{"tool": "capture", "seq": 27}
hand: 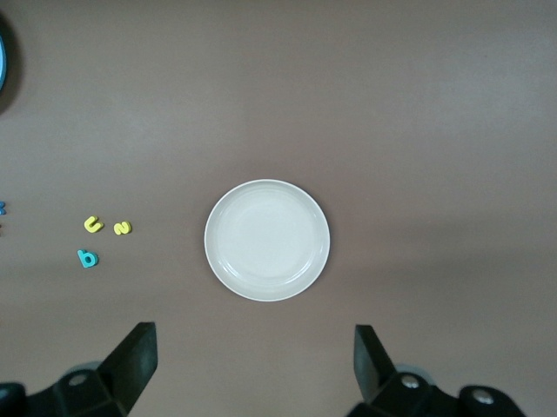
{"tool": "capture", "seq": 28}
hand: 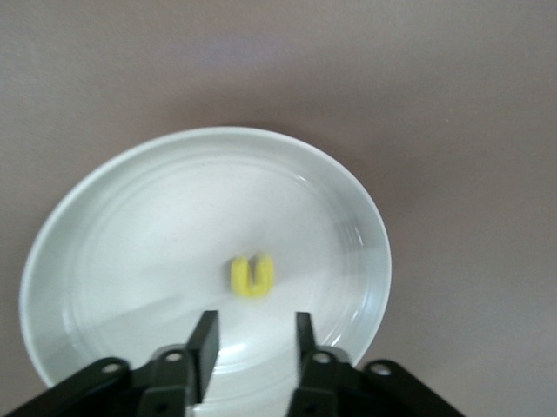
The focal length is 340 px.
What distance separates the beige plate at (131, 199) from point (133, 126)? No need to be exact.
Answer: 4 centimeters
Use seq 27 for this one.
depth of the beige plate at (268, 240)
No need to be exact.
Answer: 55 centimeters
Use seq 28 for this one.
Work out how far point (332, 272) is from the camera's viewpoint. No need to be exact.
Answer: 22 centimeters
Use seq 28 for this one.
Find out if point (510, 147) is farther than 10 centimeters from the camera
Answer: yep
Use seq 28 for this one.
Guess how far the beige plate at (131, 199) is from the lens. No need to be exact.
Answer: 17 centimeters
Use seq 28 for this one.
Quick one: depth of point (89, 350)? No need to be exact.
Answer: 18 centimeters
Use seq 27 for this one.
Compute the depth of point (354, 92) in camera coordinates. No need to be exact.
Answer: 52 centimeters
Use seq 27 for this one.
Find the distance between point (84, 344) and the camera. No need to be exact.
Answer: 59 centimeters
